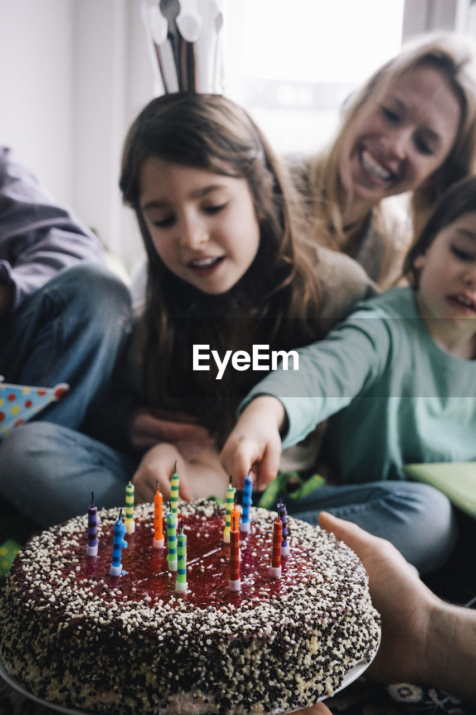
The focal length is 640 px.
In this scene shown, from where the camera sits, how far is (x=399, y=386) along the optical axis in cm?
115

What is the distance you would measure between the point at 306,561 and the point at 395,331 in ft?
1.67

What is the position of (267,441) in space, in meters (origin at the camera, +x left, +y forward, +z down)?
(-0.04, 0.93, 0.12)

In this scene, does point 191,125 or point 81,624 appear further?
point 191,125

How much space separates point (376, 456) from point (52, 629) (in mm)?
688

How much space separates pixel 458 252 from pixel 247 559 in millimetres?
663

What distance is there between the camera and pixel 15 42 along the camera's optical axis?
1.17m

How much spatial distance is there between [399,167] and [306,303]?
0.29 m

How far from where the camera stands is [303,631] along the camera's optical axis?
2.12 ft

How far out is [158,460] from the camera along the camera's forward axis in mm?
1128

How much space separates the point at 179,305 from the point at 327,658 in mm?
688

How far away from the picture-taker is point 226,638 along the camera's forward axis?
616 mm

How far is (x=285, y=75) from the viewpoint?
3.79 feet

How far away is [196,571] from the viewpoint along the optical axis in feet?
2.47

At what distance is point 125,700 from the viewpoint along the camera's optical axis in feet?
1.99

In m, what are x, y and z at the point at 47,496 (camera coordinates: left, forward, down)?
(0.31, 1.05, 0.23)

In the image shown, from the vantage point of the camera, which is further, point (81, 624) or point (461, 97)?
point (461, 97)

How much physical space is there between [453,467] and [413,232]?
43 centimetres

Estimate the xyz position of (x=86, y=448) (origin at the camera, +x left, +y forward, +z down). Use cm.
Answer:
(27, 115, 16)

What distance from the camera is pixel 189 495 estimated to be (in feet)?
3.56
